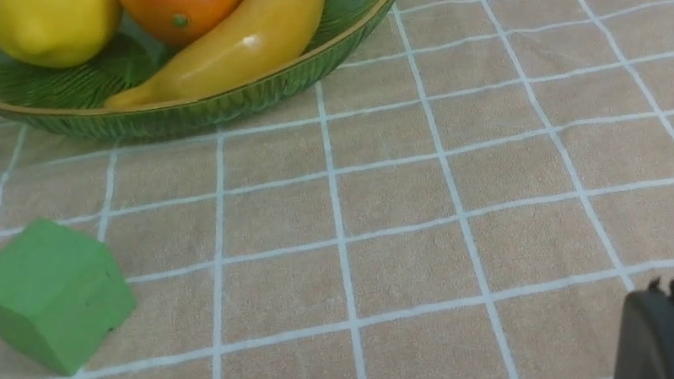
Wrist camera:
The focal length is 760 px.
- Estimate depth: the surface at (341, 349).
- 26.4cm.
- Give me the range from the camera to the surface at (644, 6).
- 38.7cm.
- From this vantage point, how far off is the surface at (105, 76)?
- 40.8cm.
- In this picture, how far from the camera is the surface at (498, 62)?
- 37.1cm.
